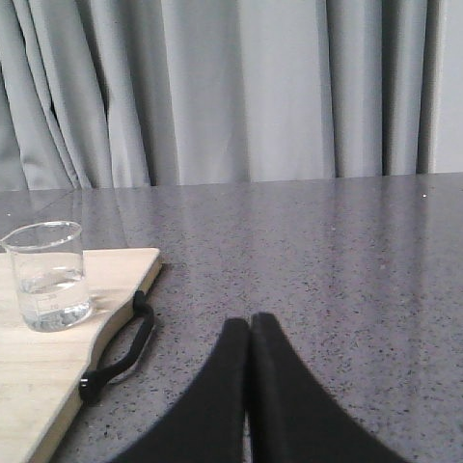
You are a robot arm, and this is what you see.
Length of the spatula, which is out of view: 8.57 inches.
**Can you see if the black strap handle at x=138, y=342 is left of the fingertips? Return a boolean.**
True

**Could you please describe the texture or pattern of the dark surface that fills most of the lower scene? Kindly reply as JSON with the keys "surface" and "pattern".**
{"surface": "dark grey", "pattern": "speckled"}

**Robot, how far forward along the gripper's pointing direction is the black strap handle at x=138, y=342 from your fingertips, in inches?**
6.2 in

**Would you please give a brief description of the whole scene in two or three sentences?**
A clear vessel rests on a pale board with a black handle at the left of a dark surface. Light grey drapes hang across the background, and dark gripper fingers reach in from the bottom edge. Much of the surface to the right is empty.

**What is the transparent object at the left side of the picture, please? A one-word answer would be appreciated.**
Glass

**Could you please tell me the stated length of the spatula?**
8.57 inches

